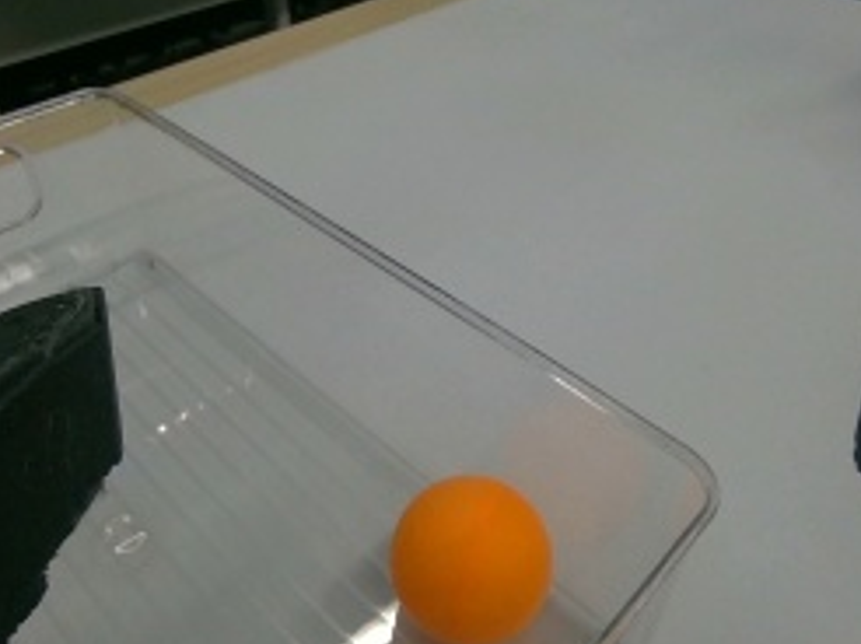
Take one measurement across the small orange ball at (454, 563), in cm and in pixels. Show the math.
True size ~ 3.8 cm
Endpoints: (393, 563), (551, 563)
Size in the image = 551 - 393 = 158 px
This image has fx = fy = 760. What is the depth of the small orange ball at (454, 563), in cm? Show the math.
Distance from the camera = focal length * true size / size in the image = 760 * 3.8 / 158 = 18.3 cm
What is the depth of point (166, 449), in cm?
24.9
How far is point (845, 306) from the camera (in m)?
0.307
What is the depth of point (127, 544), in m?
0.221
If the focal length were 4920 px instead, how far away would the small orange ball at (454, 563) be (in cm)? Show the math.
Distance from the camera = focal length * true size / size in the image = 4920 * 3.8 / 158 = 118.3 cm
